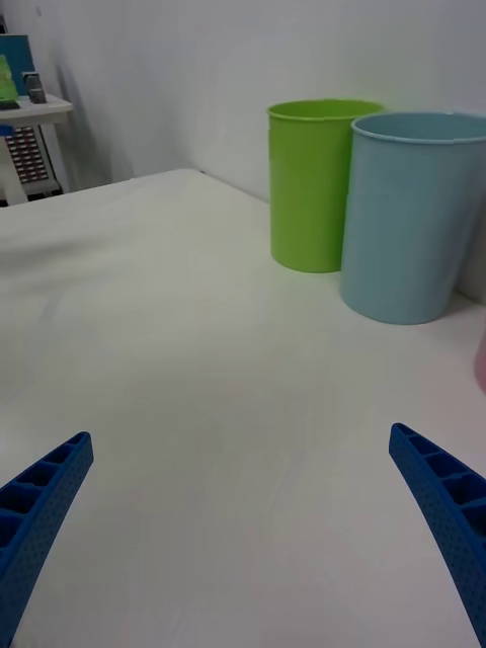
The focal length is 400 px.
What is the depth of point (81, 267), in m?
0.67
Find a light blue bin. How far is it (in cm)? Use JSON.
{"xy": [411, 217], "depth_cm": 42.3}
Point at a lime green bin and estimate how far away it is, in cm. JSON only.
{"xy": [317, 182], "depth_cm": 53.0}
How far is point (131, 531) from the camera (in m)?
0.31
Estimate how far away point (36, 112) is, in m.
1.62
